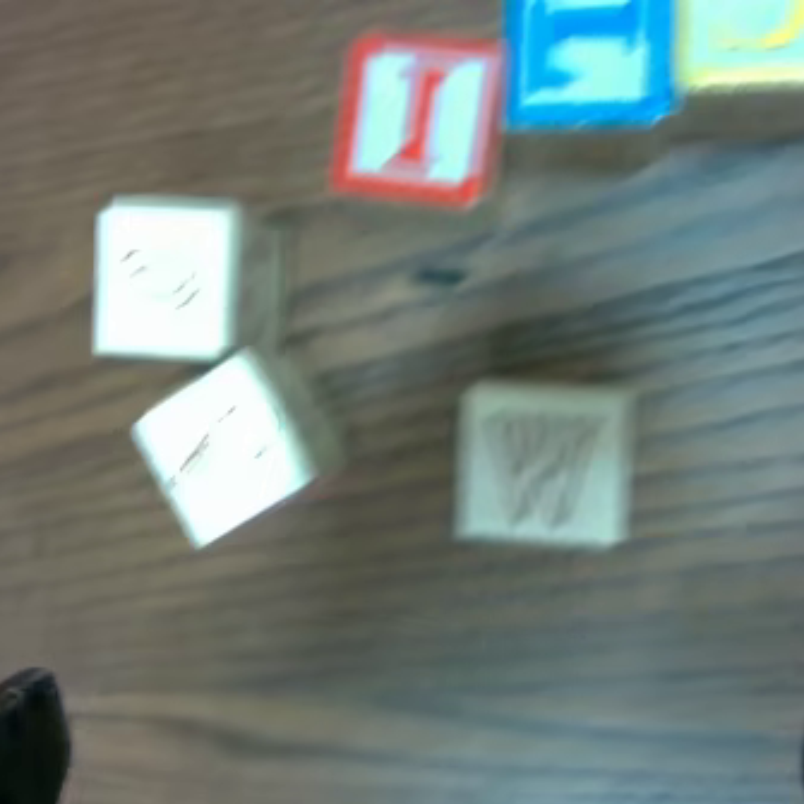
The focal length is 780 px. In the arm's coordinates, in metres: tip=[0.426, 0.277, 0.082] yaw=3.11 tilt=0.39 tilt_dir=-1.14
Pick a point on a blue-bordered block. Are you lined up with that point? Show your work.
Blue-bordered block: pixel (591, 46)
Where the gripper would land: (502, 549)
Gap right in the image: about 0.019 m
Gap up in the image: about 0.100 m
Image right, in the arm's axes = (cos(yaw), sin(yaw)) = (cos(3.11), sin(3.11)) = (-1.000, 0.032)
Image up, in the arm's axes = (-sin(yaw), cos(yaw)) = (-0.032, -1.000)
Move = gap right * image right + gap up * image up = 0.019 * (-1.000, 0.032) + 0.100 * (-0.032, -1.000) = (-0.022, -0.099) m
Target = tip + move = (0.426, 0.277) + (-0.022, -0.099) = (0.404, 0.178) m
Length of the move = sqrt((-0.022)^2 + (-0.099)^2) = 0.101 m
Lined up (within 0.02 m)? 0.101 >= 0.02, so no
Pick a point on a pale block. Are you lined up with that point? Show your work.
Pale block: pixel (190, 255)
Where the gripper would land: (502, 549)
Gap right in the image: about -0.061 m
Gap up in the image: about 0.065 m
Image right, in the arm's axes = (cos(yaw), sin(yaw)) = (cos(3.11), sin(3.11)) = (-1.000, 0.032)
Image up, in the arm's axes = (-sin(yaw), cos(yaw)) = (-0.032, -1.000)
Move = gap right * image right + gap up * image up = -0.061 * (-1.000, 0.032) + 0.065 * (-0.032, -1.000) = (0.059, -0.067) m
Target = tip + move = (0.426, 0.277) + (0.059, -0.067) = (0.485, 0.210) m
Length of the move = sqrt(0.059^2 + (-0.067)^2) = 0.089 m
Lined up (within 0.02 m)? 0.089 >= 0.02, so no
